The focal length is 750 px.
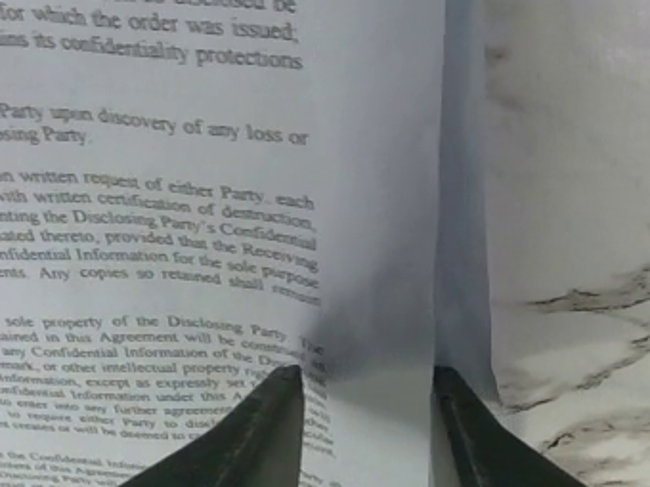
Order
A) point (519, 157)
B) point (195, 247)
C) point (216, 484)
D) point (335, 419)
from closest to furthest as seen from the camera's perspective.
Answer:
1. point (216, 484)
2. point (519, 157)
3. point (195, 247)
4. point (335, 419)

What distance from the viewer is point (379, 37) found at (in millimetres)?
111

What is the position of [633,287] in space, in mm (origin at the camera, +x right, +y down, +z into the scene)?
(55, 8, 129)

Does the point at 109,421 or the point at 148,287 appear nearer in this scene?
the point at 148,287

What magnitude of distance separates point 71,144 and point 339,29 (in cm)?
5.4

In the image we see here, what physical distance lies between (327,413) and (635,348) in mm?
68

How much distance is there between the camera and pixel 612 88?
10.8 centimetres

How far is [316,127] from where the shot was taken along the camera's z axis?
12.3cm

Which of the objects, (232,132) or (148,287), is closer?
(232,132)

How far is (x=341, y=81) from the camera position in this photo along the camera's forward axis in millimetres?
117

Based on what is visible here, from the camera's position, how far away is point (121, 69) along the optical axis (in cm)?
12.4

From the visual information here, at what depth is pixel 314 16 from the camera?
0.112m

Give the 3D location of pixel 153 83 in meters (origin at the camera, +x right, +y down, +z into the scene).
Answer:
(-0.027, -0.026, 0.124)

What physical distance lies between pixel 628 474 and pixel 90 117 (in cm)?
13.3

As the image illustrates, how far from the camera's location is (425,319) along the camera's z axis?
5.68 inches

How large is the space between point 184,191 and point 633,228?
0.257 feet

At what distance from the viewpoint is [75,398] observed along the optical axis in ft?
0.591

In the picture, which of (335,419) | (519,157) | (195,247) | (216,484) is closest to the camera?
(216,484)

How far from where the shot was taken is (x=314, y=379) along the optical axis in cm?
16.2

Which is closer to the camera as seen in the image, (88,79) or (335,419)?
(88,79)

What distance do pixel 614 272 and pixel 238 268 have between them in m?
0.070

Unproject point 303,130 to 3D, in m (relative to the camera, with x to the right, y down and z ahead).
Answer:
(-0.003, -0.018, 0.124)
